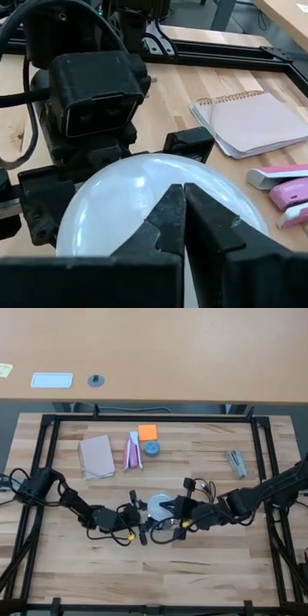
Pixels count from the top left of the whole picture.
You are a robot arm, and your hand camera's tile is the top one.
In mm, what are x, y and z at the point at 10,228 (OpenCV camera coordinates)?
(-89, 46, 172)

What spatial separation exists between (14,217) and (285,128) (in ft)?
1.376

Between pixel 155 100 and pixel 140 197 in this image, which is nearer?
pixel 140 197

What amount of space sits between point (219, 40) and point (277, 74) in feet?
0.511

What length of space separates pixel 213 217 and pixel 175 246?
0.058 feet

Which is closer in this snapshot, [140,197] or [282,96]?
[140,197]

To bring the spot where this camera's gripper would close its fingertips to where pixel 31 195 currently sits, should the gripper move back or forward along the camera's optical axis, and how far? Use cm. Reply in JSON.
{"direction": "forward", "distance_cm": 5.1}

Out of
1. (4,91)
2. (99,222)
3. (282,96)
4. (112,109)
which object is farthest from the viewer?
(282,96)

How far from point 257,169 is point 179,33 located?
0.417 meters

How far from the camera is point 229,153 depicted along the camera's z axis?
1.284 ft

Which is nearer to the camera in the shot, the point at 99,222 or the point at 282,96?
the point at 99,222

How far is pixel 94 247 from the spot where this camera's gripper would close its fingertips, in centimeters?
4.0

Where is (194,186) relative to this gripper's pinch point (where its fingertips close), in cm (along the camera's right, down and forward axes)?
(0.3, -0.6, -0.8)

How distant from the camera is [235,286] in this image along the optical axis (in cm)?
5.5

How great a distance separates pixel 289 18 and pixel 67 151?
0.784 m

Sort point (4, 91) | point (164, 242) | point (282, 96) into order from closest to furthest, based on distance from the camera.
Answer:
point (164, 242) → point (4, 91) → point (282, 96)

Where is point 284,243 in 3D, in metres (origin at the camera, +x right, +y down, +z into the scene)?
(0.149, 0.102, 0.311)

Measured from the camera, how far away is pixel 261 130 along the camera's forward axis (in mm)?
431

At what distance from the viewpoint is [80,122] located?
16.1cm

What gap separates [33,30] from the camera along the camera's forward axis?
187 mm

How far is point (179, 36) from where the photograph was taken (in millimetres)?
628

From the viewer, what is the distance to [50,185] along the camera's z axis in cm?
16.7

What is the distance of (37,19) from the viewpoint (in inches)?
7.09

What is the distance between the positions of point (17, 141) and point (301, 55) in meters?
0.666

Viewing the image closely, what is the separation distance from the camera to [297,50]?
68.8cm

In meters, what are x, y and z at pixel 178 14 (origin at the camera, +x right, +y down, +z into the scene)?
(0.225, -1.281, 2.518)

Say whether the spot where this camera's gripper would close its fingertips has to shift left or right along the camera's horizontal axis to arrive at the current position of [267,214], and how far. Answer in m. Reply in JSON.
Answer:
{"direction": "right", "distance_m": 0.127}
